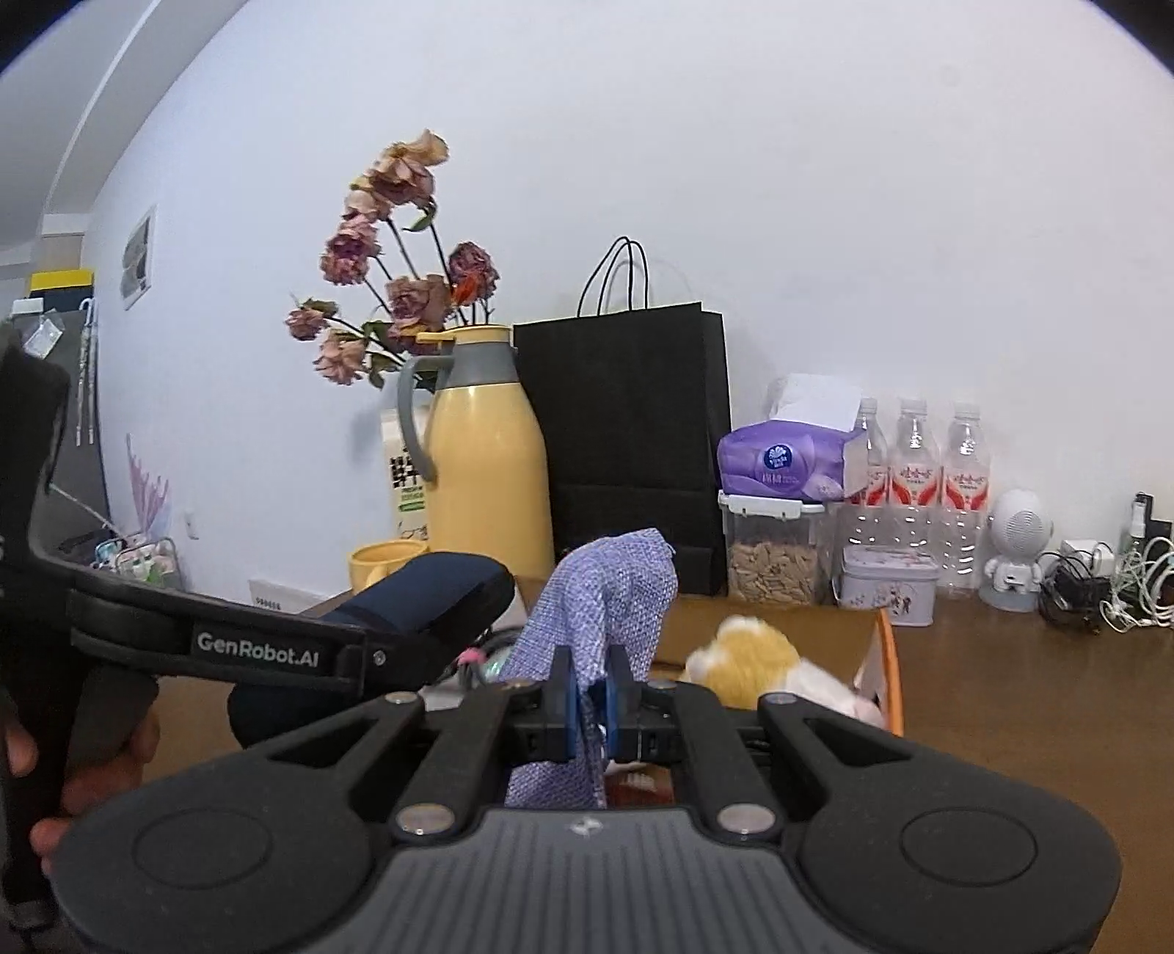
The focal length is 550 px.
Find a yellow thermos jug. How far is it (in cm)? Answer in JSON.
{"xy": [478, 459], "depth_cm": 53.1}
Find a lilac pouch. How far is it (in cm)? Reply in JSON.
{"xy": [772, 459], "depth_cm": 50.8}
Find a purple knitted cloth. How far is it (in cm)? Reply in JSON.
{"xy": [613, 591], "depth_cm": 15.9}
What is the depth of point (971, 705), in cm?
33.6
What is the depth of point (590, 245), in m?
0.672
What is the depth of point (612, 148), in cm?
62.0
